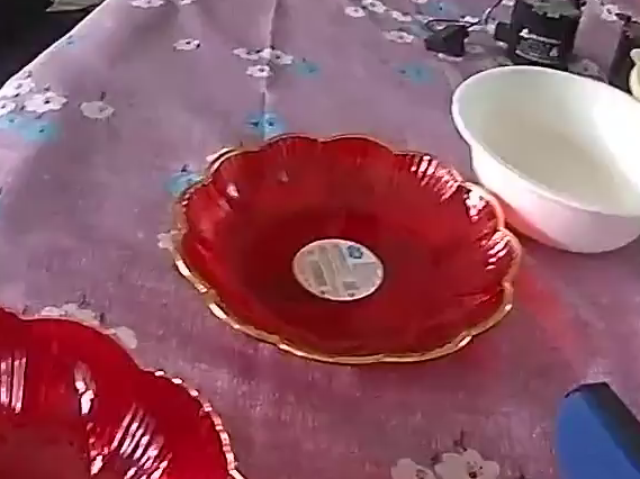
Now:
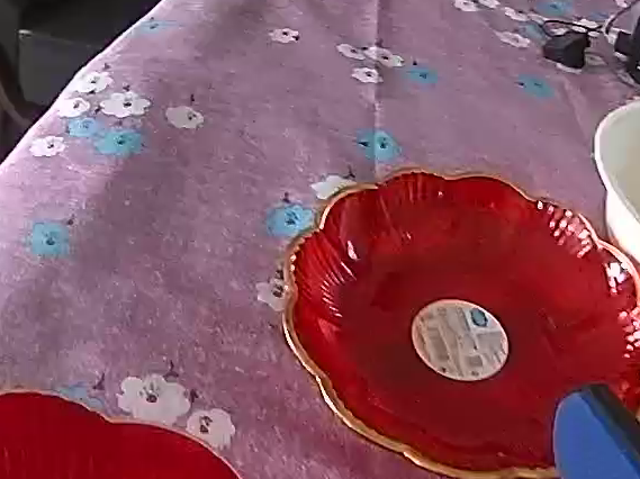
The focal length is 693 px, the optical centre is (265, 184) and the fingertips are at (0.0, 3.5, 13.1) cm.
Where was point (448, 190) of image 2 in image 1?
[322, 149]
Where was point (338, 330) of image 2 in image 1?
[225, 260]
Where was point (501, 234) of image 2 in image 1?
[372, 183]
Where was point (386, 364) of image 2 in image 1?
[271, 291]
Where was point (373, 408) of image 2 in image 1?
[257, 320]
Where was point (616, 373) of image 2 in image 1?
[481, 287]
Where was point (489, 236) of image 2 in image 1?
[362, 185]
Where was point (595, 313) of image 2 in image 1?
[460, 240]
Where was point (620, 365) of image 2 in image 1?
[483, 279]
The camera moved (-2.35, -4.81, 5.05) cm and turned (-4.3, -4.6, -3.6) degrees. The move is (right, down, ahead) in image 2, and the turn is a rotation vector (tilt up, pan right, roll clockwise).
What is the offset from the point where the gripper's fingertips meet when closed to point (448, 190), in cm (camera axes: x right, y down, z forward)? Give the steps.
Same point in image 1: (322, 149)
Lens distortion: small
Corrected for the turn = (322, 149) rotated by (4.3, 4.6, 3.6) degrees = (383, 101)
Disparity in y = 101 - 190 = -89 px
Pixels from centre = 101 - 184 = -83 px
Depth = (focal length * move down - pixels from centre * move ahead) / disparity = (693 * (-4.81) - (-83) * 5.05) / (-89) = (-3333.33 - (-419.15)) / (-89) = -2914.18 / (-89) = 32.7 cm
Right of the camera: about 8.8 cm
Down from the camera: about 0.3 cm
From the fingertips = (right, down, depth) - fingertips = (8.8, 0.3, 32.7) - (0.0, 3.5, 13.1) = (8.8, -3.2, 19.6) cm
Between the fingers? no
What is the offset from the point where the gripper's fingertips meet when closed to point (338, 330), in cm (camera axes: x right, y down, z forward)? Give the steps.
Same point in image 1: (225, 260)
Lens distortion: small
Corrected for the turn = (225, 260) rotated by (4.3, 4.6, 3.6) degrees = (278, 207)
Disparity in y = 207 - 330 = -123 px
Pixels from centre = 207 - 184 = 23 px
Depth = (focal length * move down - pixels from centre * move ahead) / disparity = (693 * (-4.81) - 23 * 5.05) / (-123) = (-3333.33 - 116.15) / (-123) = -3449.48 / (-123) = 28.0 cm
Right of the camera: about 3.0 cm
Down from the camera: about 6.1 cm
From the fingertips = (right, down, depth) - fingertips = (3.0, 6.1, 28.0) - (0.0, 3.5, 13.1) = (3.0, 2.6, 14.9) cm
Between the fingers? no
